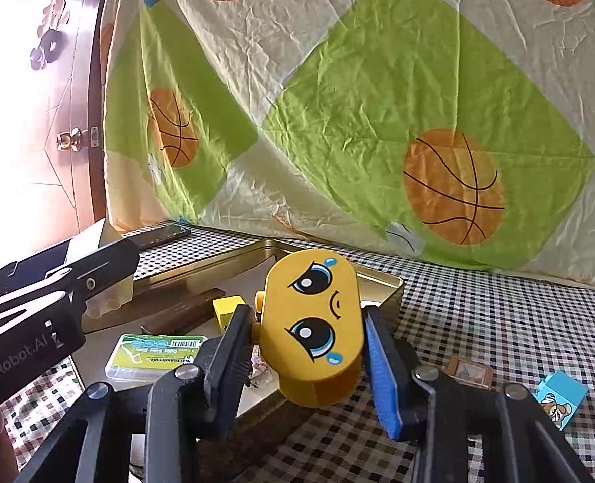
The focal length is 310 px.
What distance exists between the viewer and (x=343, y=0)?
358 mm

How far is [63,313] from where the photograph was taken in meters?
0.07

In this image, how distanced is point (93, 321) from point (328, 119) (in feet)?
1.30

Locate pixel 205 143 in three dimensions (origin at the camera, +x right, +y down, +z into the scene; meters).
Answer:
(-0.172, -0.181, 0.538)

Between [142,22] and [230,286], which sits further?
[142,22]

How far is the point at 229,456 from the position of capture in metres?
0.14

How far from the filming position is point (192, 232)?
1.929 ft

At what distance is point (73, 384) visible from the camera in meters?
0.19

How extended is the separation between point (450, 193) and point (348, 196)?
15.5 cm

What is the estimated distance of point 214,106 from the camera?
0.51m

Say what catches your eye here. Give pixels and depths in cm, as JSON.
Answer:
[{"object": "checkered tablecloth", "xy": [528, 315], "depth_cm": 30.1}, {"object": "yellow crying-face block", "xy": [311, 327], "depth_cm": 10.8}]

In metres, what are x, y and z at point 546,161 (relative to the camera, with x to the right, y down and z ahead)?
(0.344, -0.108, 0.313)

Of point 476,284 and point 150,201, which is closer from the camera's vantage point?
point 476,284

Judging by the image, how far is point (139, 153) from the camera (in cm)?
62.2

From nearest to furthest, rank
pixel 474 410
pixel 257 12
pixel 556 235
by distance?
pixel 474 410
pixel 556 235
pixel 257 12

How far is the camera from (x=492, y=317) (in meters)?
0.31

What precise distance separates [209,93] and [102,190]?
1.361ft

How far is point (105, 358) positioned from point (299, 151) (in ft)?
1.28
